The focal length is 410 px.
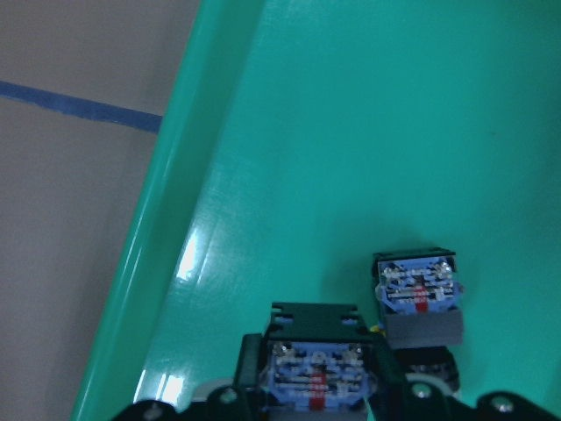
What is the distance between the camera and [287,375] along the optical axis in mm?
122

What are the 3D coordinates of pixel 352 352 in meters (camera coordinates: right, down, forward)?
(0.022, 0.045, 0.130)

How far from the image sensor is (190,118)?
0.624 feet

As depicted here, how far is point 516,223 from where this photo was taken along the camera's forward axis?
0.195 metres

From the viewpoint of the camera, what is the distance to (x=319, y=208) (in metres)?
0.204

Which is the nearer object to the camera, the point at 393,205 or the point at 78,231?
the point at 393,205

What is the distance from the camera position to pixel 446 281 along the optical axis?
0.173 m

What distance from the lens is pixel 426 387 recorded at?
0.361 ft

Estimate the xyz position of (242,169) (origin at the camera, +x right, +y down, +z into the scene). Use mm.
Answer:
(-20, -21, 207)

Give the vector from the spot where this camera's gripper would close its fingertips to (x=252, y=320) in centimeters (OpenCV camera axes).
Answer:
(-2.7, -0.1, 5.1)

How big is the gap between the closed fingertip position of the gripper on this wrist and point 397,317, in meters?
0.043

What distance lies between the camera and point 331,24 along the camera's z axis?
19.9 cm

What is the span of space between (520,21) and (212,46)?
0.474 ft

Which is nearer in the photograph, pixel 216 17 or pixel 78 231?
pixel 216 17

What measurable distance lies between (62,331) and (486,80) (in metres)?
0.255

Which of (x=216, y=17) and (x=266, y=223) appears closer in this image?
(x=216, y=17)

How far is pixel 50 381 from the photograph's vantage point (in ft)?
0.744

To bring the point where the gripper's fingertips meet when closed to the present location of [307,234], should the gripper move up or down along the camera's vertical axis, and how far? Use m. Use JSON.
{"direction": "up", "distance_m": 0.045}

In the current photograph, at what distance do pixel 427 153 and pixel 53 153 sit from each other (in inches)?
7.70

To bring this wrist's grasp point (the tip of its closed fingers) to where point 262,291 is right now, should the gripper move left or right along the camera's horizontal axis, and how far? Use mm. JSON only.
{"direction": "left", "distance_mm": 22}

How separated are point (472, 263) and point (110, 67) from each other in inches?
8.29

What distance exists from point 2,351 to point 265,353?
0.183m

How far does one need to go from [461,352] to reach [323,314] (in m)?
0.093

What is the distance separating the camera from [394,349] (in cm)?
17.9

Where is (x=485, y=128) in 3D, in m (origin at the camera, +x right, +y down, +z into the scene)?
(0.097, -0.039, 0.194)
